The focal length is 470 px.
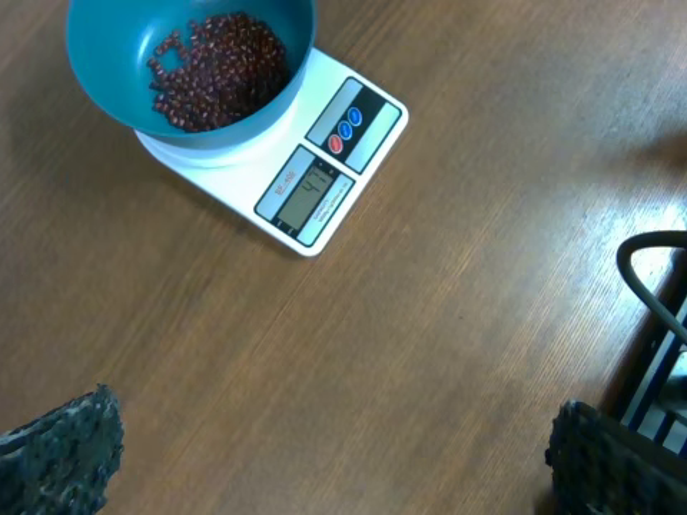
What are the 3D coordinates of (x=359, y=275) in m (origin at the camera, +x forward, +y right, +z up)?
(0.383, 0.013, -0.015)

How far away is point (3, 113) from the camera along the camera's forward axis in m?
0.413

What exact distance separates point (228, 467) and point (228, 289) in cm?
13.7

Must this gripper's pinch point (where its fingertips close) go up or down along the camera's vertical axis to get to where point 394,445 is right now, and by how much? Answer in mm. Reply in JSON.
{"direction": "down", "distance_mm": 112}

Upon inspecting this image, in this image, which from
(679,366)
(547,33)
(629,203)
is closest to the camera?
(679,366)

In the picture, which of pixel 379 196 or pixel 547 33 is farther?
pixel 547 33

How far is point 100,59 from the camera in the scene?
1.088 feet

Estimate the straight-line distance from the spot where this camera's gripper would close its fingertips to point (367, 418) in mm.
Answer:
283

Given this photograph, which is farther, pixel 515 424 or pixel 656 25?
pixel 656 25

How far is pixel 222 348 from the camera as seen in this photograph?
0.372 m

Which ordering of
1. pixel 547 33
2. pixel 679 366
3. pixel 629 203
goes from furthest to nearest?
pixel 547 33 → pixel 629 203 → pixel 679 366

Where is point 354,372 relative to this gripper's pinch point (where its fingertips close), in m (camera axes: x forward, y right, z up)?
(0.273, 0.009, -0.057)

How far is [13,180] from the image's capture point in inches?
15.77

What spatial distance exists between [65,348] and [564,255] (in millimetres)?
416

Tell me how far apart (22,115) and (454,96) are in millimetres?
386

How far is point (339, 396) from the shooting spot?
36.5cm

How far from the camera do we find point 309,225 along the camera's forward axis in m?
0.373

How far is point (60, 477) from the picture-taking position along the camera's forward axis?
0.076m

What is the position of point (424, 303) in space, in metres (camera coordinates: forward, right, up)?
(0.378, 0.066, -0.038)

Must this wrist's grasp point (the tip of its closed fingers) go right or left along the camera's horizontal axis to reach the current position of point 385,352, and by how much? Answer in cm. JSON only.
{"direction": "right", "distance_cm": 3.4}

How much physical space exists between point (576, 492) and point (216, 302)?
325 mm

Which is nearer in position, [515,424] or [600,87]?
[515,424]

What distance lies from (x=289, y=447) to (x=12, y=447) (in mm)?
314

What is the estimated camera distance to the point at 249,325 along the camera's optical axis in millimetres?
376

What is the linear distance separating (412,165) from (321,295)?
136 mm

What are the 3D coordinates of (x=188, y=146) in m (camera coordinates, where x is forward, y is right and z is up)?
(0.322, -0.108, 0.077)

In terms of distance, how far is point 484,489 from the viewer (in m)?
0.353
